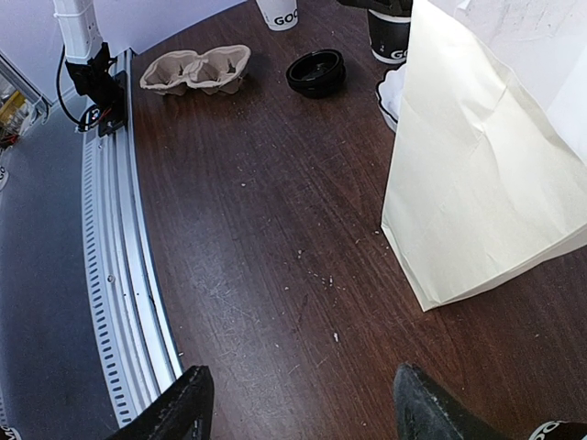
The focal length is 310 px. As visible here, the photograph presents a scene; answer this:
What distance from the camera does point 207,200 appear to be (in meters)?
0.405

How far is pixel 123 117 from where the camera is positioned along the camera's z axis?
0.510 metres

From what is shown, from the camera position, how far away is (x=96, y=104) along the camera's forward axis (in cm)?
56.7

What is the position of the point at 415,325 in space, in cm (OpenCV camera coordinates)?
(12.2, 11.3, 29.8)

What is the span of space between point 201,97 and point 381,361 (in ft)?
1.579

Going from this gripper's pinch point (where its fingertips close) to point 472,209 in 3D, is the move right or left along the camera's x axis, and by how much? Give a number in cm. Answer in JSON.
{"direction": "right", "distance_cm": 8.7}

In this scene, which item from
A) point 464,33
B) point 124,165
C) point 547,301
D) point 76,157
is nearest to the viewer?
point 464,33

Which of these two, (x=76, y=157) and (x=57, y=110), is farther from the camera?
(x=57, y=110)

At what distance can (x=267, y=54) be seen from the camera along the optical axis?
509 mm

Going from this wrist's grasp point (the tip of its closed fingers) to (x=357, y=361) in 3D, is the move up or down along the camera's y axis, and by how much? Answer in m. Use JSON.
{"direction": "down", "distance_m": 0.094}

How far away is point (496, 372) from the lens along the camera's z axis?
0.257 metres

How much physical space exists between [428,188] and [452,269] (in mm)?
58

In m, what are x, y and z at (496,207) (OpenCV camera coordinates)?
(0.090, -0.005, 0.121)

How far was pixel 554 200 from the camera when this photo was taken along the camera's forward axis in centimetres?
8.5

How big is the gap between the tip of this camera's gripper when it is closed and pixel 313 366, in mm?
232

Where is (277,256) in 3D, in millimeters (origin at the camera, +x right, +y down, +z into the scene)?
(-24, 44, 356)

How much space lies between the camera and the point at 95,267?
0.397 metres

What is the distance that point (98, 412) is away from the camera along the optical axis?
1.008 feet

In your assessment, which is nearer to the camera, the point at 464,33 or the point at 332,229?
the point at 464,33

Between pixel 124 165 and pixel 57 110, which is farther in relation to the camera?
pixel 57 110

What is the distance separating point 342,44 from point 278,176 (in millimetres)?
285

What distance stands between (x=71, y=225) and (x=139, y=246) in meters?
0.180

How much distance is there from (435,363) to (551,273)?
7.12 inches

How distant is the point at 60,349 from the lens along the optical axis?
1.158ft

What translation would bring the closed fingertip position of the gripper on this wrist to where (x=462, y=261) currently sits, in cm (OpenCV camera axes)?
(9.9, -2.8, 7.9)

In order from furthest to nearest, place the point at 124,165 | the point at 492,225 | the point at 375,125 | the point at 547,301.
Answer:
1. the point at 124,165
2. the point at 375,125
3. the point at 547,301
4. the point at 492,225

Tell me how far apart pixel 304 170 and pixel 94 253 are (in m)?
0.344
